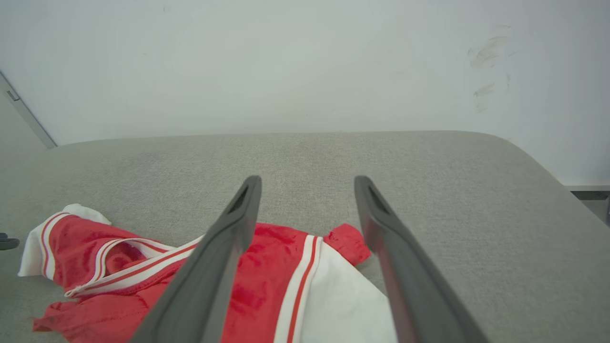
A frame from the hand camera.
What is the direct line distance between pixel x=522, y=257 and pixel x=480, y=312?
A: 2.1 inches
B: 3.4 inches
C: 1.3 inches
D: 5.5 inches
B
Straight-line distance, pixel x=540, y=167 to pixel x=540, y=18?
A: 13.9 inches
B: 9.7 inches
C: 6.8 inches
A
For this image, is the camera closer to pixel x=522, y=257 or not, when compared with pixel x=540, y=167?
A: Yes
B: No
A
